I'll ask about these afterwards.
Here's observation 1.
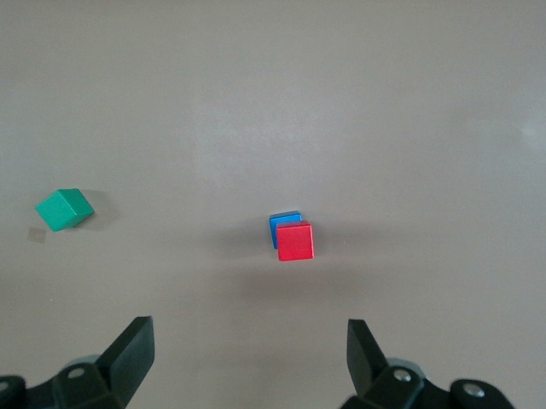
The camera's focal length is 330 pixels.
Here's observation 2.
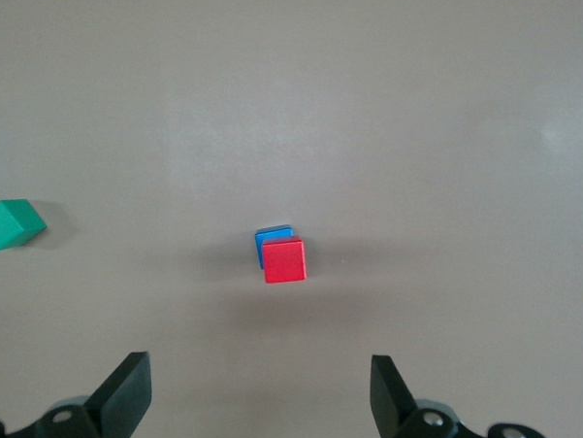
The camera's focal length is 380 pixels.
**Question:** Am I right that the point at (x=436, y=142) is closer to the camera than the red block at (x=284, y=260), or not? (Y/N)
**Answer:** N

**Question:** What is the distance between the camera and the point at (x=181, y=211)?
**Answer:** Roughly 0.535 m

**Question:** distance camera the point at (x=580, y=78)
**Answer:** Roughly 0.546 m

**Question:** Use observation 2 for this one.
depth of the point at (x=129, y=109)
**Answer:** Roughly 0.519 m

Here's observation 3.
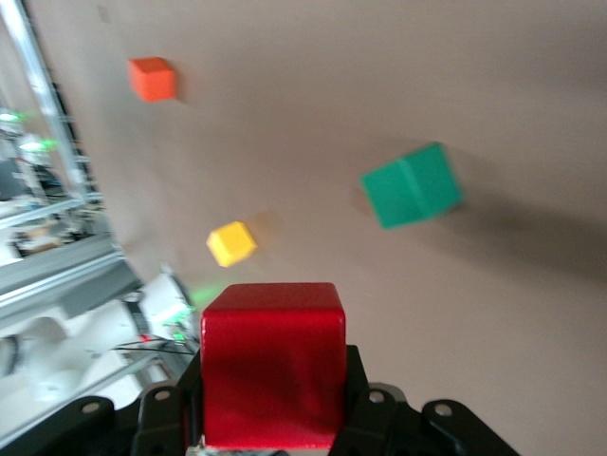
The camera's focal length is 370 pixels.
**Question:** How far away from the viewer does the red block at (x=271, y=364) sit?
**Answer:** Roughly 0.125 m

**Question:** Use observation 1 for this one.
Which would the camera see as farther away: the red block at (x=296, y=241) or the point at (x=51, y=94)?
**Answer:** The point at (x=51, y=94)

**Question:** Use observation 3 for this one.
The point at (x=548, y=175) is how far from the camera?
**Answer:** Roughly 0.237 m

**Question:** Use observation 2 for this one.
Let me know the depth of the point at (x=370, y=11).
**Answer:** Roughly 0.523 m

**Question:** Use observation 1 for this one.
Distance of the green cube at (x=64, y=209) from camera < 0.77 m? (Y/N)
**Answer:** Y

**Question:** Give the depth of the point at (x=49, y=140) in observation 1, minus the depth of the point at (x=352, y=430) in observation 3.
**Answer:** 0.452 m

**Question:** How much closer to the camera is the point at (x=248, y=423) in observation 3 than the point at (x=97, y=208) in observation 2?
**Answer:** 0.403 m

